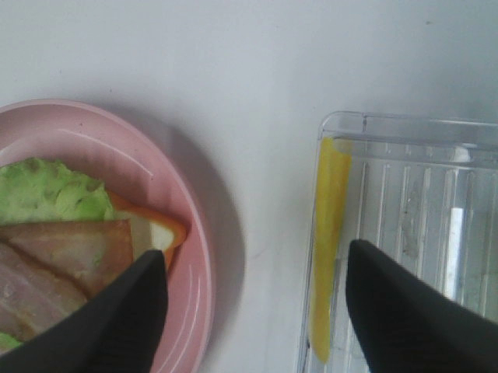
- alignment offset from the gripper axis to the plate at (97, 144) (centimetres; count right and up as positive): -9.3, 0.1
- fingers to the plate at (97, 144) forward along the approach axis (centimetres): 13.9
